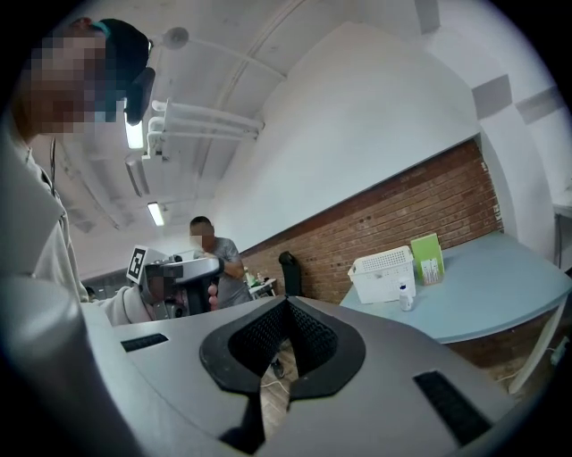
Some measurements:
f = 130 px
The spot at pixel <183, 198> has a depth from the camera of 2.63 metres.
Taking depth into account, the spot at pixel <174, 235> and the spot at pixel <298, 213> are 4.15 metres apart.
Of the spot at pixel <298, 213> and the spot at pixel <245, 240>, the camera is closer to the spot at pixel <298, 213>.
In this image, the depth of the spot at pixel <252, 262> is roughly 2.65 metres.
